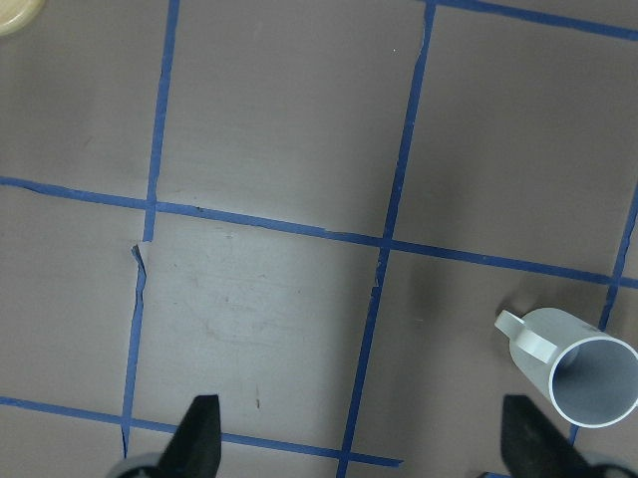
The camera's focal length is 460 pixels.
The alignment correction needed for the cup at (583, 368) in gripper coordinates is 0.25 metres to the right and 0.10 metres down.
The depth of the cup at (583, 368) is 0.46 metres.
